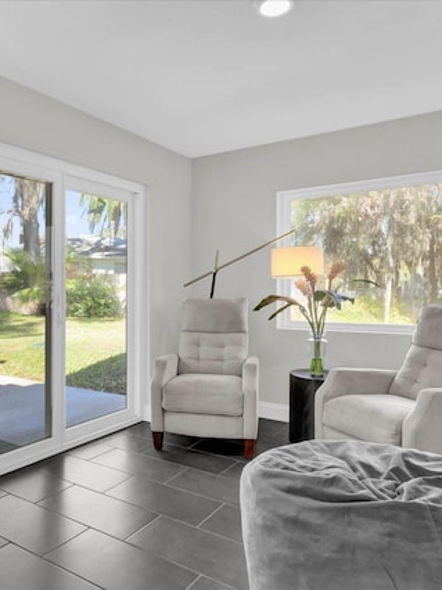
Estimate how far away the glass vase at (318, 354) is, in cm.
356.6
